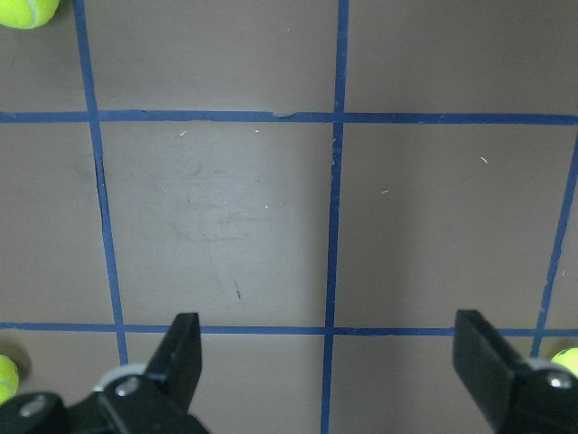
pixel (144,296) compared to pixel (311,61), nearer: Pixel (311,61)
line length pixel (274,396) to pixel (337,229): 225 millimeters
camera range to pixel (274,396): 509 millimeters
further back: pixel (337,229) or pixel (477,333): Pixel (337,229)
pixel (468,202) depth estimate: 435 millimeters
